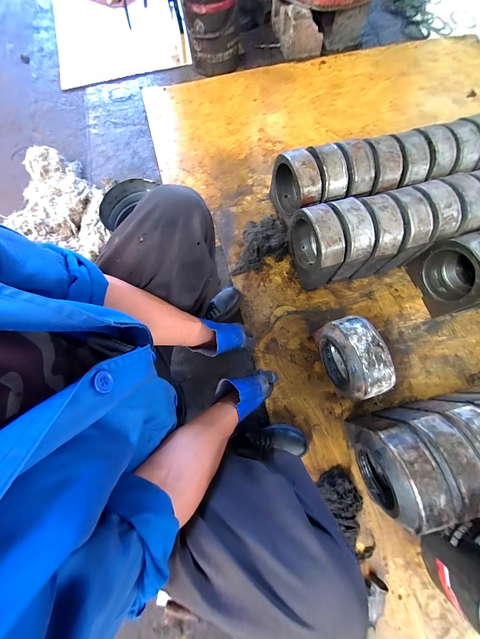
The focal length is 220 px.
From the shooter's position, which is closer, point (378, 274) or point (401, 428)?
point (401, 428)

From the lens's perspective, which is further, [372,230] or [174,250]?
[372,230]

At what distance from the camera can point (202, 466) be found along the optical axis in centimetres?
33.0

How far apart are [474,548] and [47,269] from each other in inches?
39.88

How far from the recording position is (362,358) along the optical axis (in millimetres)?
558

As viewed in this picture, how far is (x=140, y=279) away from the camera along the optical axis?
0.393 meters

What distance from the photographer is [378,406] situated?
0.758 meters

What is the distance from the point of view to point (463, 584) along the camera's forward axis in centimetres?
52.5

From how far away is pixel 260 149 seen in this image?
1101 millimetres

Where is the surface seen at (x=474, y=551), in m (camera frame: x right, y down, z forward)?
(0.551, 0.545, 0.528)

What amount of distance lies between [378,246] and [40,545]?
877 mm

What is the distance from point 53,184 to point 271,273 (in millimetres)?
1014

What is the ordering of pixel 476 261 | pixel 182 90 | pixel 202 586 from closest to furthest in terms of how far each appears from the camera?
1. pixel 202 586
2. pixel 476 261
3. pixel 182 90

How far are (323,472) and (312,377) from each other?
0.288m

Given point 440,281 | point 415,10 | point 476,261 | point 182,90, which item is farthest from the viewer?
point 415,10

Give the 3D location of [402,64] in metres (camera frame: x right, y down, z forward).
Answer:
(0.909, -1.429, 1.260)

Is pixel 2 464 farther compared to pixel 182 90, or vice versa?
pixel 182 90

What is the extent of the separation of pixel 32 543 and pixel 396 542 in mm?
958

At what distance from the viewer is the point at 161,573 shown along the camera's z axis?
22.2cm

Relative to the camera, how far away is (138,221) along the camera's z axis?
36.8cm

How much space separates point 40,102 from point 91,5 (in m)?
0.969

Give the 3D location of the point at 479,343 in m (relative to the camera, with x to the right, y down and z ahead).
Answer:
(0.876, 0.089, 0.821)

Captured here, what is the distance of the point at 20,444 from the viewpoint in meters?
0.128
